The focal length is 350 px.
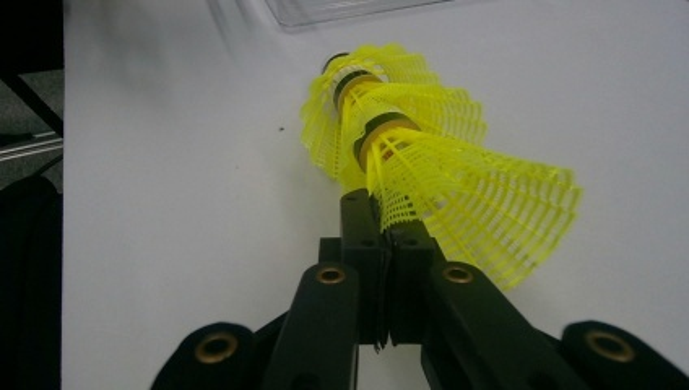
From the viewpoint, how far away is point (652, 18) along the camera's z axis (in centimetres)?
29.9

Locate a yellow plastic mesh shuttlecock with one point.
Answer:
[463,187]

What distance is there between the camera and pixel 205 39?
24.8 cm

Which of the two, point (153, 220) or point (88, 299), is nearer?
point (88, 299)

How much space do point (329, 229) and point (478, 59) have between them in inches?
6.94

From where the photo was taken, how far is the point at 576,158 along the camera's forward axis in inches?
7.65

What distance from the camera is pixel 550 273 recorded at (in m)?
0.151

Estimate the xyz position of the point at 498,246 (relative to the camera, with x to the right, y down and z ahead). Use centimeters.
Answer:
(5.6, 1.9, 12.8)

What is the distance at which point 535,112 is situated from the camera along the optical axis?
0.710 feet

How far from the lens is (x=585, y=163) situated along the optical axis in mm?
192

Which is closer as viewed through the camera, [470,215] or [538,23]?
[470,215]

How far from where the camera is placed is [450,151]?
10.7 cm

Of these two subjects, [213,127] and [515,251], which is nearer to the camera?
[515,251]

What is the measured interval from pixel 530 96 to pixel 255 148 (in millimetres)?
175

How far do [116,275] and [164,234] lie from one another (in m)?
0.024

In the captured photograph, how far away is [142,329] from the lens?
0.131 metres

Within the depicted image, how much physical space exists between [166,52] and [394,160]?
0.204 meters

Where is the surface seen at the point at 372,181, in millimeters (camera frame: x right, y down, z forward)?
(9, -4, 110)
